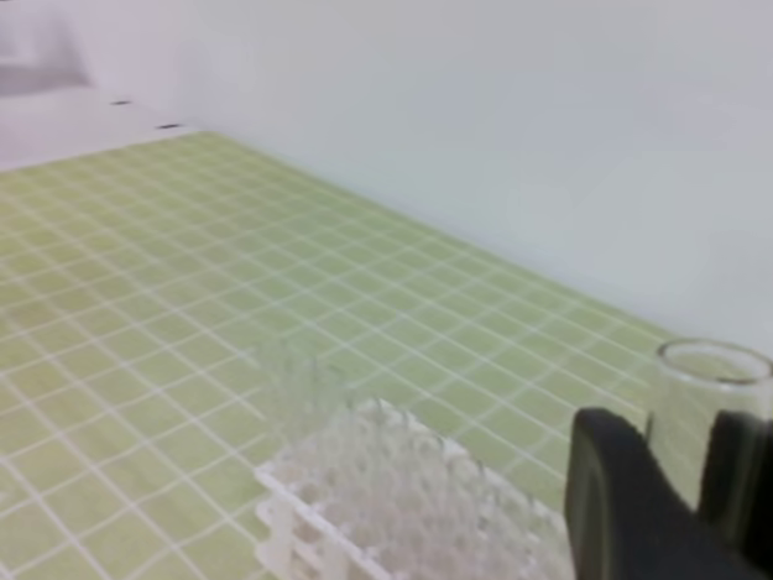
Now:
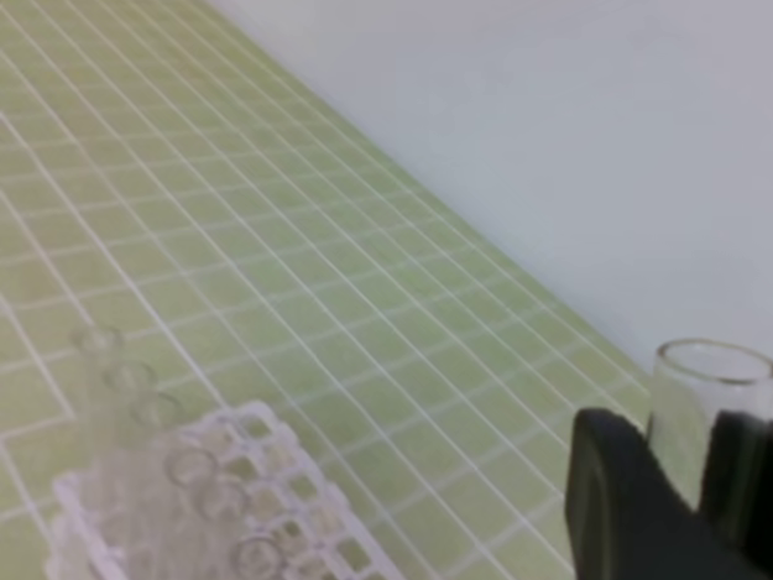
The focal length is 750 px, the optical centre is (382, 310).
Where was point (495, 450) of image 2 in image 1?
[564, 413]
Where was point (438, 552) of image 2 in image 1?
[542, 491]
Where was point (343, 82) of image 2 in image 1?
[352, 167]
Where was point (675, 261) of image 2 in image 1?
[669, 232]
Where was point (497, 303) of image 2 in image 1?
[532, 306]
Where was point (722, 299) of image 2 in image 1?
[716, 252]
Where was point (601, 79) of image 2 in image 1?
[566, 106]
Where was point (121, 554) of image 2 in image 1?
[319, 507]
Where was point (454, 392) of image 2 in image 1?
[518, 378]
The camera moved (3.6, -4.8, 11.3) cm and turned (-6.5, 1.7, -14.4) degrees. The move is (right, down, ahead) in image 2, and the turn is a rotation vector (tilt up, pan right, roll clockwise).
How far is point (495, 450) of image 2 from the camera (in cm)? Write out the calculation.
In image 1: (564, 413)
Lens distortion: small
With the camera's turn undone = (564, 413) rotated by (6.5, -1.7, 14.4) degrees = (519, 366)
Disparity in y = 366 - 450 = -84 px
Pixels from centre = 366 - 310 = 56 px
Depth = (focal length × move down - pixels from centre × move ahead) / disparity = (750 × (-4.8) - 56 × 11.3) / (-84) = (-3600 - 632.8) / (-84) = -4232.8 / (-84) = 50.4 cm
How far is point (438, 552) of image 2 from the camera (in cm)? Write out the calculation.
In image 1: (542, 491)
Lens distortion: small
With the camera's turn undone = (542, 491) rotated by (6.5, -1.7, 14.4) degrees = (478, 433)
Disparity in y = 433 - 552 = -119 px
Pixels from centre = 433 - 310 = 123 px
Depth = (focal length × move down - pixels from centre × move ahead) / disparity = (750 × (-4.8) - 123 × 11.3) / (-119) = (-3600 - 1389.9) / (-119) = -4989.9 / (-119) = 41.9 cm
